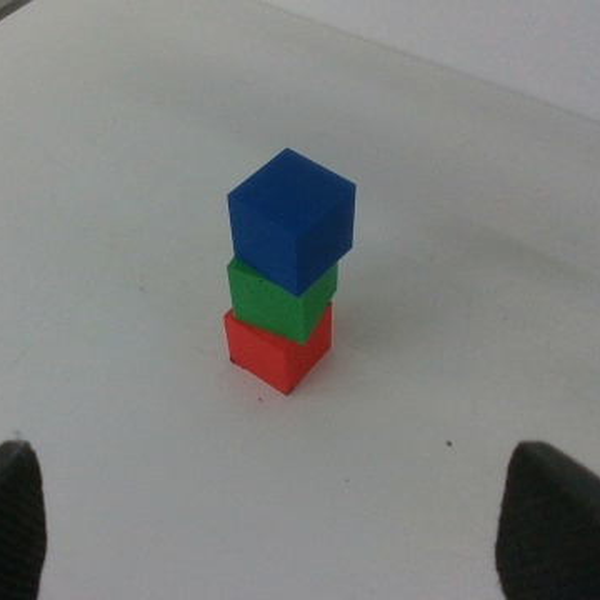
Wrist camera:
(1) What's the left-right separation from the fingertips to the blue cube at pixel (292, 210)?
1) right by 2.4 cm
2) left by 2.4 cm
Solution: 1)
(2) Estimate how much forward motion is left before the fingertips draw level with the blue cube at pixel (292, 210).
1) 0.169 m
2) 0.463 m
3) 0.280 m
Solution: 3)
